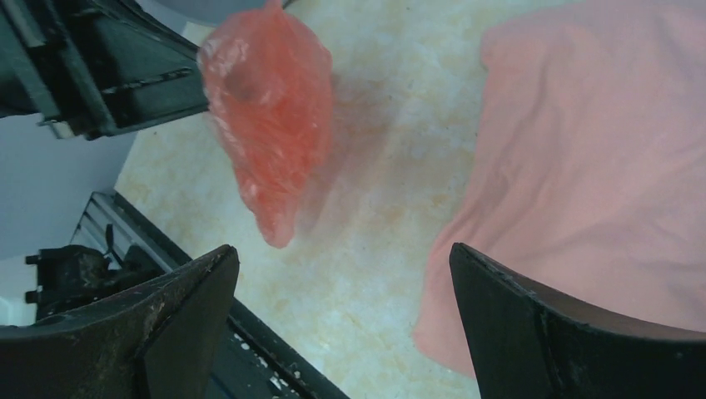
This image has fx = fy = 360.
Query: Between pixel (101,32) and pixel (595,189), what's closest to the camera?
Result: Pixel (101,32).
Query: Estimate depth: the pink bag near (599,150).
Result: 10.5 inches.
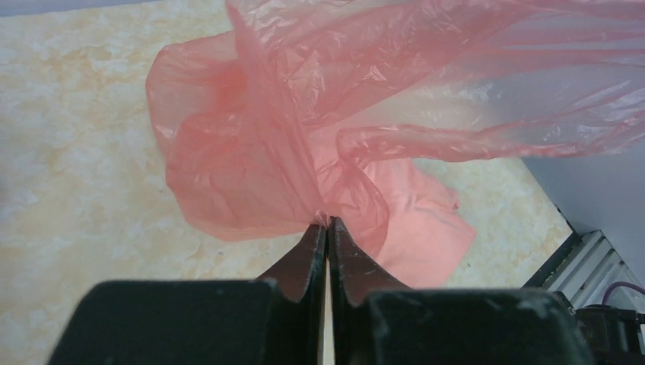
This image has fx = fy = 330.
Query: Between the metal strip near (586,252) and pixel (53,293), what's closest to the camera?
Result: Pixel (53,293).
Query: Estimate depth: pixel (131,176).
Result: 16.1 inches.
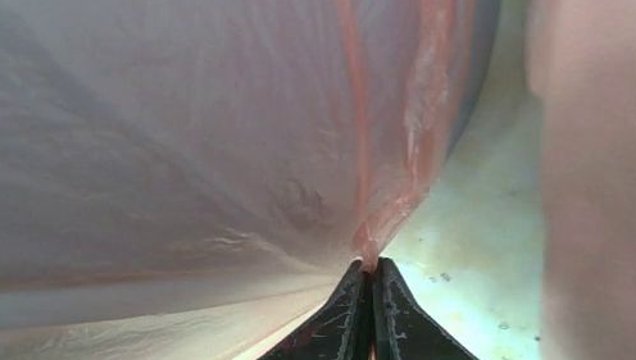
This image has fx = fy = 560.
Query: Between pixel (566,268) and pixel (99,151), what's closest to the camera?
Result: Pixel (566,268).
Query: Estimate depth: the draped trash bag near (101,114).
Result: 7.6 inches.
